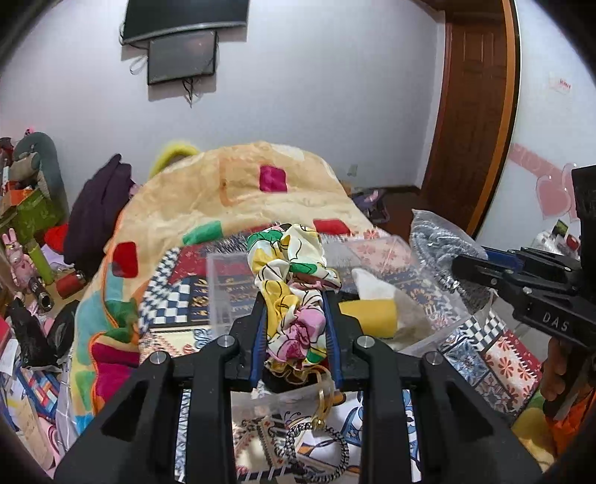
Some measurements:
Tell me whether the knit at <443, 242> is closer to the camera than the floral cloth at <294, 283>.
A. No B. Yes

A

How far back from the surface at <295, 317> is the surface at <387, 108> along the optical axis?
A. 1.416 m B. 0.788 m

A

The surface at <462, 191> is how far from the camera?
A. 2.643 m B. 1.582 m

B

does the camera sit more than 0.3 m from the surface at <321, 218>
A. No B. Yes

B

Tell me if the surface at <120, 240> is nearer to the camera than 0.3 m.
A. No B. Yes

A

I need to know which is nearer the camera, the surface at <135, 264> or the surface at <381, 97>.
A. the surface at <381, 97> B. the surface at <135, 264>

B

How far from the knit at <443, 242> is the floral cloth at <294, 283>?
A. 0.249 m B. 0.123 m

B

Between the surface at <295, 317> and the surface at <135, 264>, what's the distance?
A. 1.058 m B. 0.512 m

B

